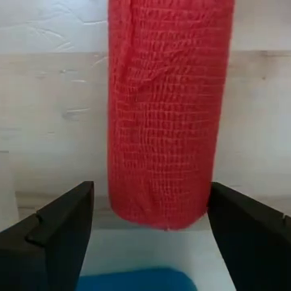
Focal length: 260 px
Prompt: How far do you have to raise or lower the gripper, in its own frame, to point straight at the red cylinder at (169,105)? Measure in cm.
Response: up by 3.9cm

